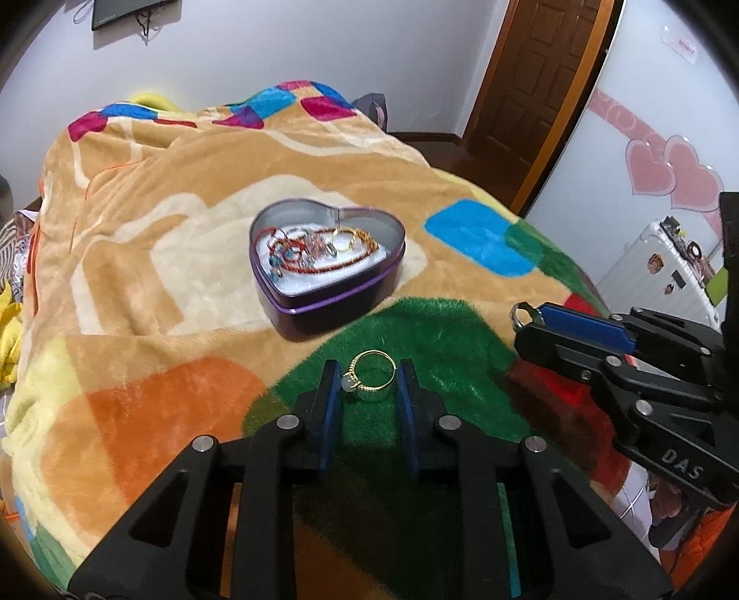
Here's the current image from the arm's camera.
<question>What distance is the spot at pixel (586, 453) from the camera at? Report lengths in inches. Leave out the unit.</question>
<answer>4.7</answer>
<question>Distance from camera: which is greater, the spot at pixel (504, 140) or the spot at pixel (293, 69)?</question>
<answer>spot at pixel (504, 140)</answer>
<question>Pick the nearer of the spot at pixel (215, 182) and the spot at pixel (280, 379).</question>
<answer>spot at pixel (280, 379)</answer>
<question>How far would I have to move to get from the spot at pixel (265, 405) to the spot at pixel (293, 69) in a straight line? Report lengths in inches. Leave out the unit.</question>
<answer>58.9</answer>
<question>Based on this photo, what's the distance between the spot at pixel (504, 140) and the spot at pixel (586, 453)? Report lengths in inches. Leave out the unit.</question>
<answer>79.3</answer>
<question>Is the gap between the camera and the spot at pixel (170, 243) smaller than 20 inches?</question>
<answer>yes</answer>
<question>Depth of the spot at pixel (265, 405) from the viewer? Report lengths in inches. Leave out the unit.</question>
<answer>4.9</answer>
